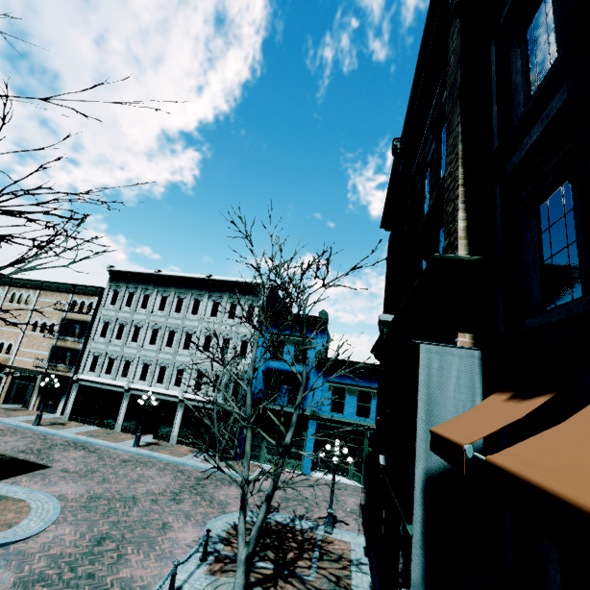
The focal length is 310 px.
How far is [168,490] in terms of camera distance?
1521cm

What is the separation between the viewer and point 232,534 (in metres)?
12.0

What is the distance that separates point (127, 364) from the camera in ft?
85.7

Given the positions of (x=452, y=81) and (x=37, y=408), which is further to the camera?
(x=37, y=408)

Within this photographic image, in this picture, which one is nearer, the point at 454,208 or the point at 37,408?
the point at 454,208

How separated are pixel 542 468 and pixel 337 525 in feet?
52.7

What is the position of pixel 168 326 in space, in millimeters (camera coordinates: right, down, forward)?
(-10977, 2713, 26555)

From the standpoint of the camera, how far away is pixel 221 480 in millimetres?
17673

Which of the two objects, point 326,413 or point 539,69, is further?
point 326,413

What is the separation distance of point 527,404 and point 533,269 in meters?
1.85

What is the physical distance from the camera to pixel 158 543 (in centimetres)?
1069

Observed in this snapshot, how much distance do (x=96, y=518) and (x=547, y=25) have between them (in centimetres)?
1797

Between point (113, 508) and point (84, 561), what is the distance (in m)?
3.67

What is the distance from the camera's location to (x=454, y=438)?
289 centimetres

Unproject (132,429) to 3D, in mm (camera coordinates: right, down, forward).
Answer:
(-12992, 10684, 24336)

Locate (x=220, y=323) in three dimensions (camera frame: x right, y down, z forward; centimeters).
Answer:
(-624, 237, 2563)

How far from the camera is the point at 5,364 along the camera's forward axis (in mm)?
28892

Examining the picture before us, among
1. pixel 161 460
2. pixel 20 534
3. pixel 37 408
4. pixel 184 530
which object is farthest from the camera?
pixel 37 408

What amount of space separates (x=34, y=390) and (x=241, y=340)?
20306 millimetres

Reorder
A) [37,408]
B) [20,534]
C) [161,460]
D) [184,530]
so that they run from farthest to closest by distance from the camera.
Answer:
[37,408]
[161,460]
[184,530]
[20,534]

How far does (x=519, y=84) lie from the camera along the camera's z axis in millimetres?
4768

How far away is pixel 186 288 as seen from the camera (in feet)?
89.1

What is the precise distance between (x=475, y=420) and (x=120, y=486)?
17453mm
